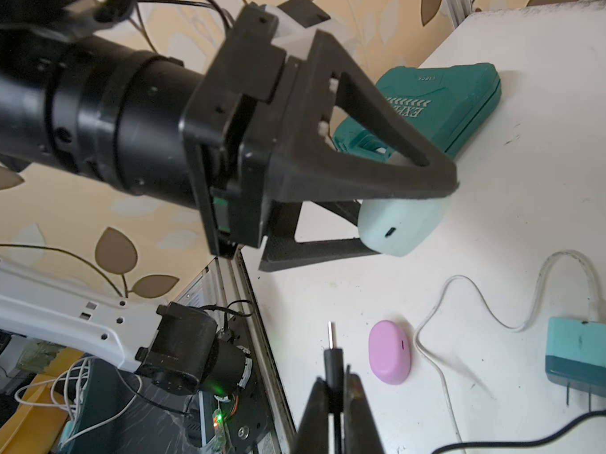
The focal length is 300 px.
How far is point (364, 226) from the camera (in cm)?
15.2
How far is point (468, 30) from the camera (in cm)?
60.6
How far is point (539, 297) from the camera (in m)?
0.279
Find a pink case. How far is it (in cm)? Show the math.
Pixel: (388, 339)
Edges: (368, 353), (409, 351)
Size in the image = sqrt((409 - 368)^2 + (353 - 351)^2) = 41 px
Real size: about 4.2 cm
Depth = focal length * real size / size in the image = 300 * 4.2 / 41 = 30.7 cm
